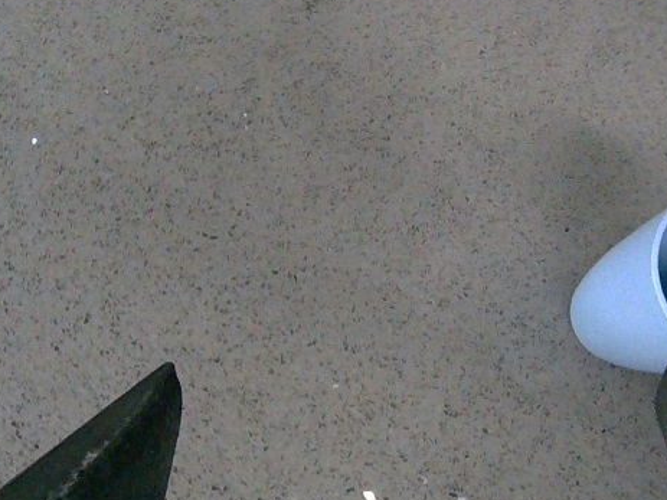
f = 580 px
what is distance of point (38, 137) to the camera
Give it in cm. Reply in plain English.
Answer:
Maybe 33.2cm.
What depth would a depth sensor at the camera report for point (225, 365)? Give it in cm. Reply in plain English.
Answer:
29.9cm from the camera.
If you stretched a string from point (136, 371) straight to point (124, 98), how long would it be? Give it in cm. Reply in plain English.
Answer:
15.9cm
